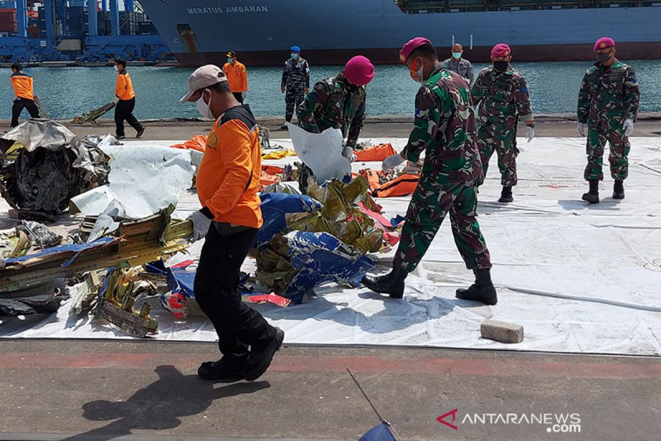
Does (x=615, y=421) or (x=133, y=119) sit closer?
(x=615, y=421)

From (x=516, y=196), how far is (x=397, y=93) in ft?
96.7

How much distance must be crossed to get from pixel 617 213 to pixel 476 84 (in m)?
2.16

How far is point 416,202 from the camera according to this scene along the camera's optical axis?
210 inches

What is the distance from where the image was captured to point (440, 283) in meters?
6.00

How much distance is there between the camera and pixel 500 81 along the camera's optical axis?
8.59 metres

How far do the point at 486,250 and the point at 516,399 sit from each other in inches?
64.8

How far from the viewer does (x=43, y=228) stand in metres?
6.84

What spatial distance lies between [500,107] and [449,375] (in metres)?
4.89

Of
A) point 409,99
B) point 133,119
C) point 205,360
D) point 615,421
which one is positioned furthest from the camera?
point 409,99

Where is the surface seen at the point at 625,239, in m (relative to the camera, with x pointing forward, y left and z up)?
(7.19, -2.80, -0.18)

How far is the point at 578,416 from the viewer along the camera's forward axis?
12.5 feet

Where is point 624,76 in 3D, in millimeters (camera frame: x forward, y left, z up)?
(8422, -3273, 1595)

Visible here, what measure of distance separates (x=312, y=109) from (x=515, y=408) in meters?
4.09

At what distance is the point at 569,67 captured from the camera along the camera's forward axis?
56.8 metres

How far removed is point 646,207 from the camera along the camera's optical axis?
8.48 metres

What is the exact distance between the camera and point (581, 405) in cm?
393

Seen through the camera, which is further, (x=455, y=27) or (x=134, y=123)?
(x=455, y=27)

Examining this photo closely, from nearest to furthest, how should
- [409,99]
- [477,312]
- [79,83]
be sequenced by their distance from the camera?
[477,312], [409,99], [79,83]

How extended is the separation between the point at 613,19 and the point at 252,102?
37.3 metres

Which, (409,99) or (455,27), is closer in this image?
(409,99)

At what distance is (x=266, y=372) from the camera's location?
4383 millimetres

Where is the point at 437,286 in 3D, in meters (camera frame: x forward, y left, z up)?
(5.92, -0.83, -0.52)
